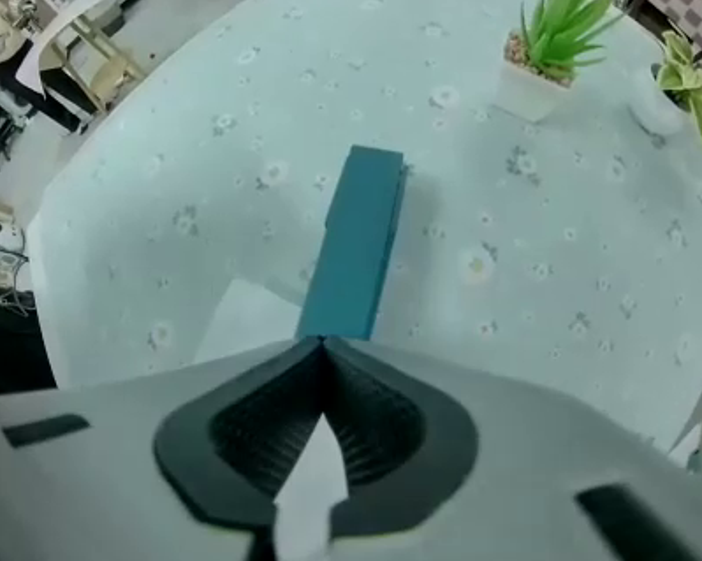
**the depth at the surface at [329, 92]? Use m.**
0.174

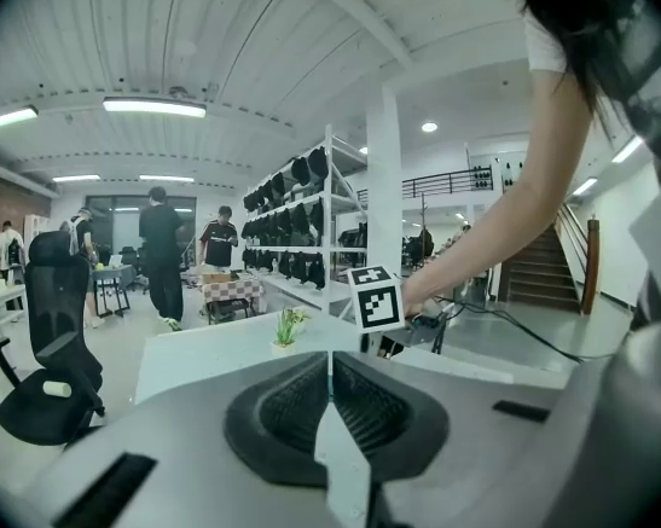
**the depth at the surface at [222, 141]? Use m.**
2.633

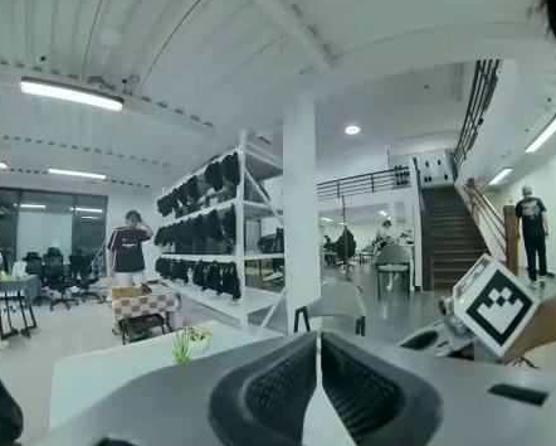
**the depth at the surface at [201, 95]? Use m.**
2.138

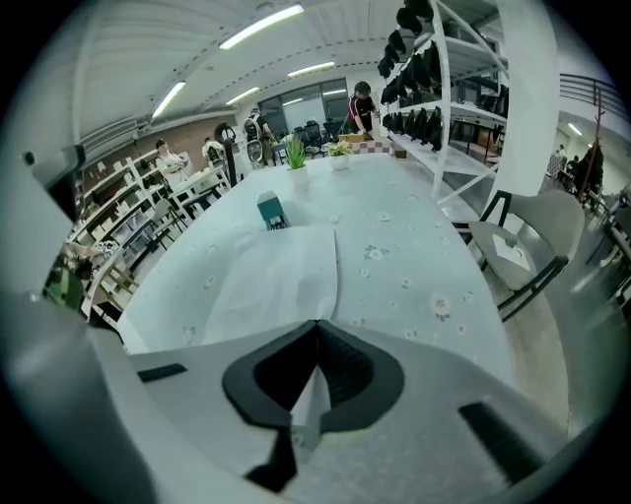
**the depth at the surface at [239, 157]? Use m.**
4.717

